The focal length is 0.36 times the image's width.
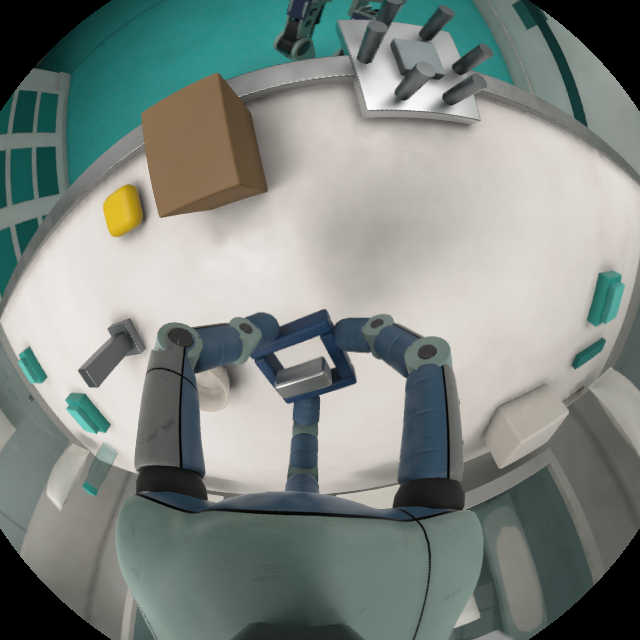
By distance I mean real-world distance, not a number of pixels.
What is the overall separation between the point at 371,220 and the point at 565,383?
0.76 m

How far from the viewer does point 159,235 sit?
205 millimetres

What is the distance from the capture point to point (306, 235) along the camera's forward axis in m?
0.22

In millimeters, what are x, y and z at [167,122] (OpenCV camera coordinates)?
(-100, -130, 87)

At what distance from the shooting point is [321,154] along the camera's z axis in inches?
6.99

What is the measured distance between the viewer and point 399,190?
194 mm

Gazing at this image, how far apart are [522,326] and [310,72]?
444 mm

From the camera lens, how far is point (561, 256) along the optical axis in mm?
215

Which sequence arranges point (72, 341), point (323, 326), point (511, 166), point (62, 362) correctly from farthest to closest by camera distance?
point (62, 362) → point (72, 341) → point (511, 166) → point (323, 326)

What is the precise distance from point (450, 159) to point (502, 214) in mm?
97

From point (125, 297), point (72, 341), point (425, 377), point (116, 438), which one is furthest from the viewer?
point (116, 438)

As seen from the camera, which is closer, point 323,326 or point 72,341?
point 323,326

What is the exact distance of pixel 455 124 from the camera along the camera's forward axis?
0.15 meters

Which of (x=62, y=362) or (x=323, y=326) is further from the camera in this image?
(x=62, y=362)

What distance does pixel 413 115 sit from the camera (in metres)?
0.15

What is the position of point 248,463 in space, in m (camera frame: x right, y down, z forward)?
(-0.162, 0.324, 0.433)

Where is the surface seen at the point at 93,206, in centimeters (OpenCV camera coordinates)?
(-30.3, -15.2, 17.2)

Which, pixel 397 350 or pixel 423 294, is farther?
pixel 423 294

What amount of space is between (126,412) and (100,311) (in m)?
0.27

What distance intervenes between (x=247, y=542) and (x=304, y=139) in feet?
0.81

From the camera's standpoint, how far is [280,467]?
43.9 cm

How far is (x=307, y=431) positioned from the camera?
0.14 m

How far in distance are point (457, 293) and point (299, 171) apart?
0.742 ft
